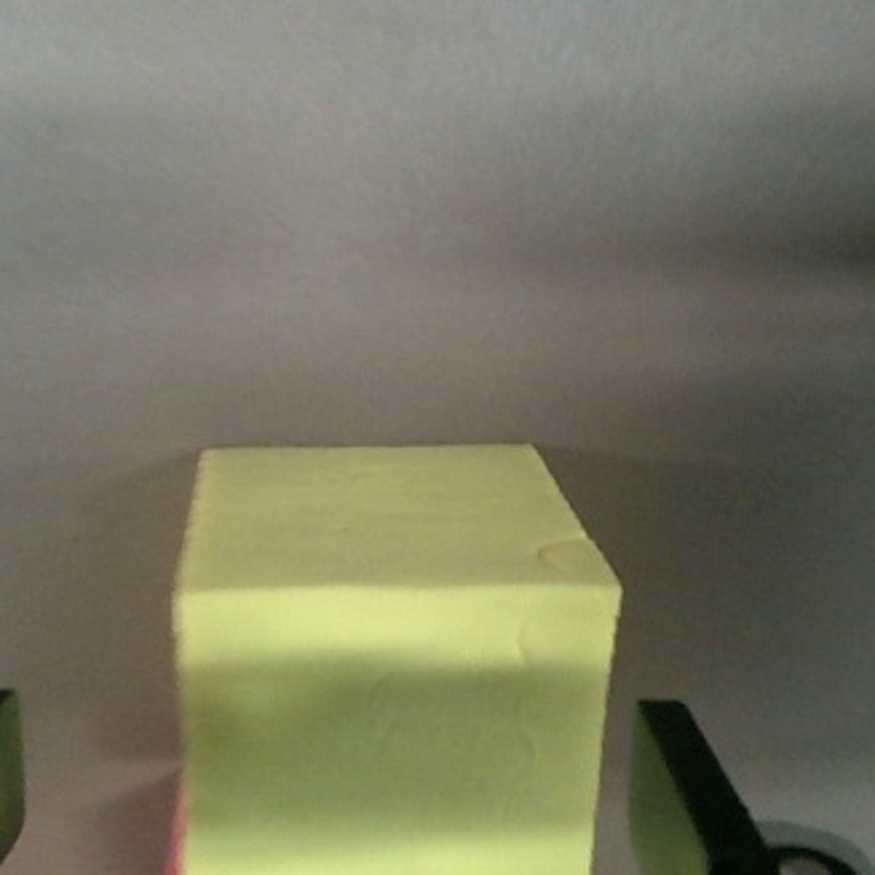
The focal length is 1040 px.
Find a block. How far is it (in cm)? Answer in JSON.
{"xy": [400, 611], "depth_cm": 13.5}
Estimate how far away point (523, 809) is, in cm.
14.4
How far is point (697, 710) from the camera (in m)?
0.218
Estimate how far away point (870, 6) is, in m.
0.182
